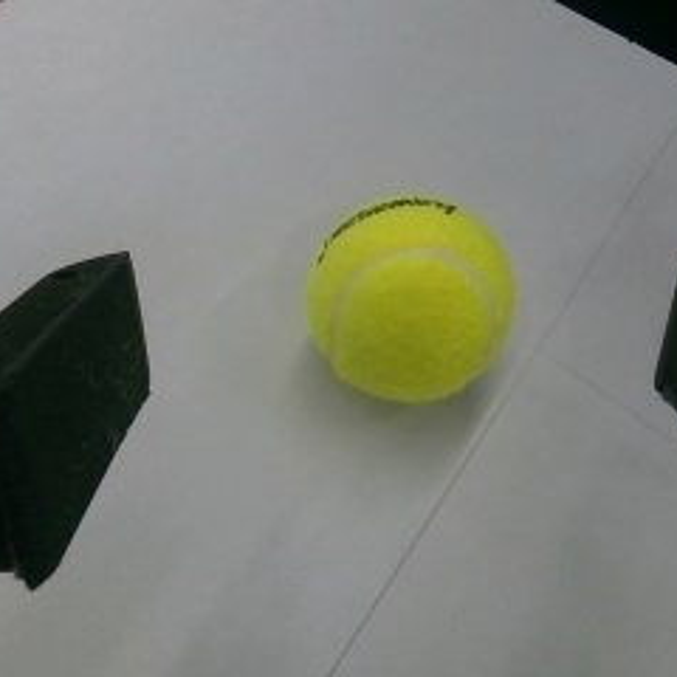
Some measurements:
### Tell me how wide the tennis ball is. Measure in mm. Tell me briefly.
Looks like 63 mm.

